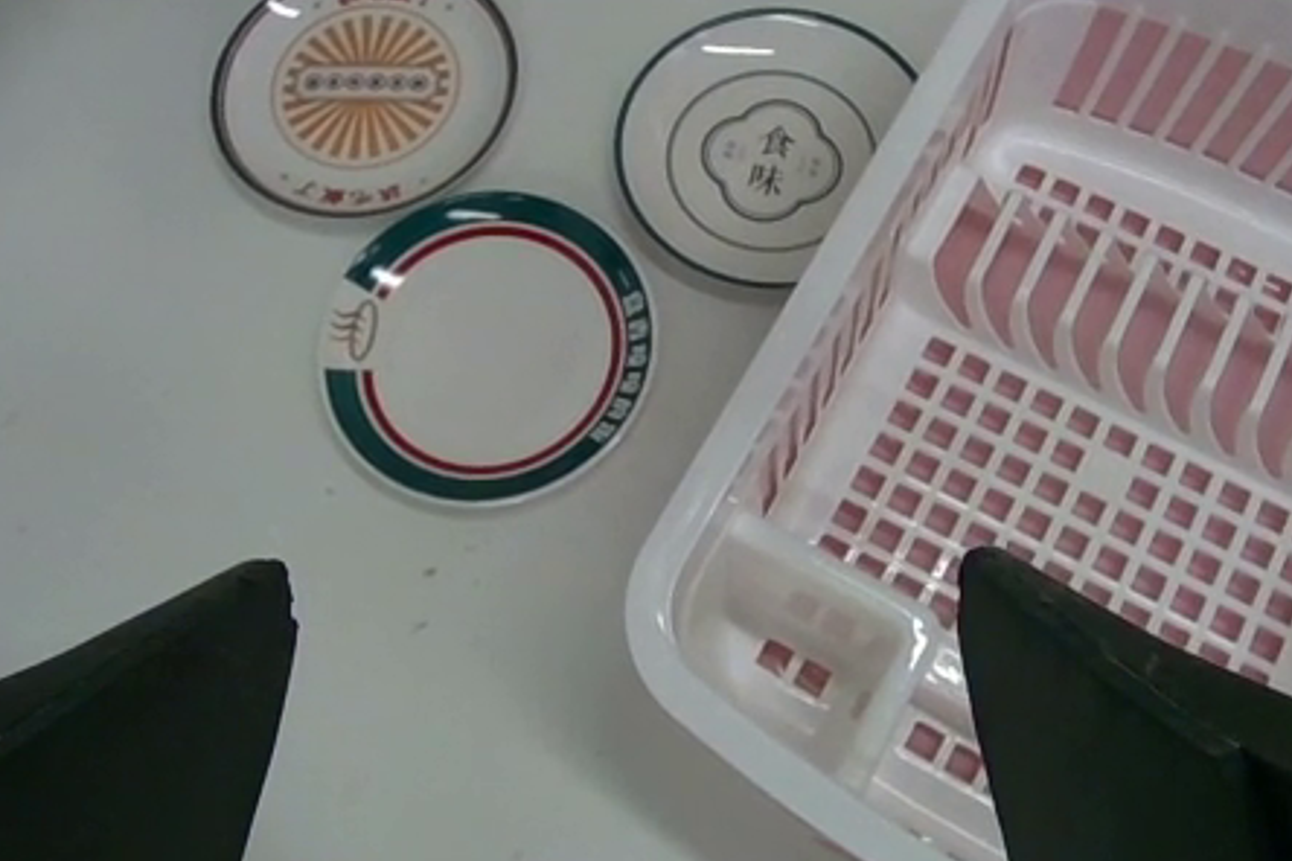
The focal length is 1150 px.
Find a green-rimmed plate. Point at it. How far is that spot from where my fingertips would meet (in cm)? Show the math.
Where the fingertips would meet: at (622, 579), depth ≈ 14.9 cm
Green-rimmed plate: at (487, 335), depth ≈ 61.5 cm
Ahead = object depth − fingertip depth = 61.5 − 14.9 = 46.6 cm
Right of the fingertips ≈ -8.8 cm
Down from the fingertips ≈ -6.9 cm
Straight-line distance = √(ahead² + right² + down²) = √(46.6² + (-8.8)² + (-6.9)²) = 47.9 cm
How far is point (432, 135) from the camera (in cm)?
65.8
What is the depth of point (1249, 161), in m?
0.584
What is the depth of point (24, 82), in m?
0.686
